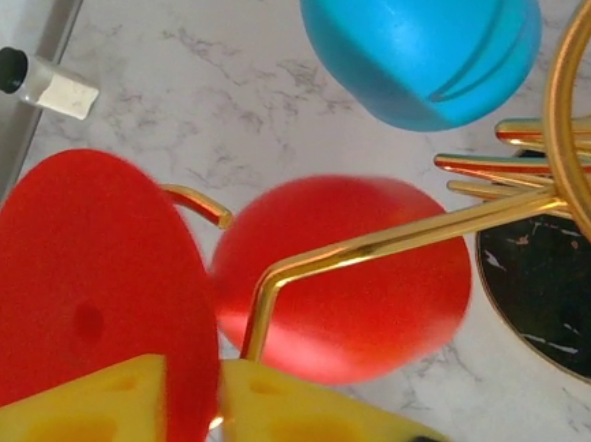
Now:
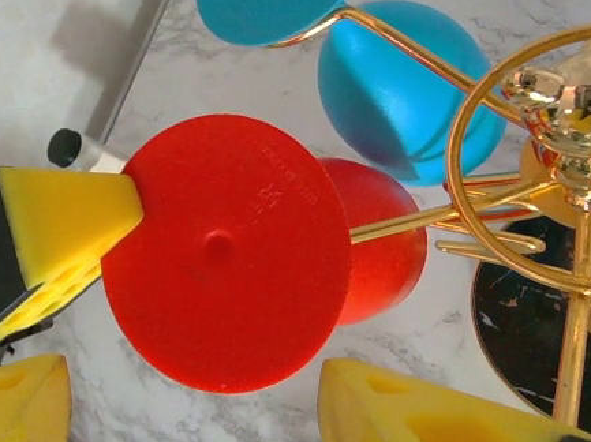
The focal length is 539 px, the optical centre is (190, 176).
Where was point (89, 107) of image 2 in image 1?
[40, 20]
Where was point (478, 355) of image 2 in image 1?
[479, 296]
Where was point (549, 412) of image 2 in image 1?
[558, 361]
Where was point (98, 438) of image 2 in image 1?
hidden
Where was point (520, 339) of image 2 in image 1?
[530, 281]
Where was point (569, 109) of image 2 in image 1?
out of view
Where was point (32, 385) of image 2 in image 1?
on the gripper
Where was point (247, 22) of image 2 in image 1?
out of view
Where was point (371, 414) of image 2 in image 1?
on the gripper
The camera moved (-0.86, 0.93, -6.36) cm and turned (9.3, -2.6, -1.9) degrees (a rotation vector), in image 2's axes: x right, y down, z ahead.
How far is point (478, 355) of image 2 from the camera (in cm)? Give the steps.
Match in image 1: (479, 296)
Lens distortion: small
Without the rotation = (479, 296) rotated by (-9.3, 2.6, 1.9) degrees = (522, 408)
Parallax in y = 408 − 355 = 53 px
Pixels from centre = 408 − 176 = 232 px
Depth = (focal length × move down − pixels from centre × move ahead) ÷ parallax = (539 × 0.93 − 232 × (-6.36)) ÷ 53 = (501.27 − (-1475.52)) ÷ 53 = 1976.79 ÷ 53 = 37.3 cm
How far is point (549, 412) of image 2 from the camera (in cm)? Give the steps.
Match in image 1: (558, 361)
Lens distortion: small
Without the rotation = (558, 361) rotated by (-9.3, 2.6, 1.9) degrees = (617, 489)
Parallax in y = 489 − 412 = 77 px
Pixels from centre = 489 − 176 = 313 px
Depth = (focal length × move down − pixels from centre × move ahead) ÷ parallax = (539 × 0.93 − 313 × (-6.36)) ÷ 77 = (501.27 − (-1990.68)) ÷ 77 = 2491.95 ÷ 77 = 32.4 cm
